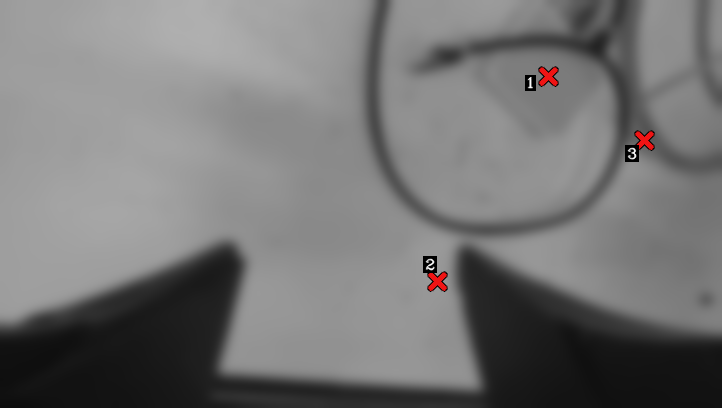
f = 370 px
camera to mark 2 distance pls 37.2 centimetres
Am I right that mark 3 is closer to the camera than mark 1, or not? no
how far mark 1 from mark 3 16.1 centimetres
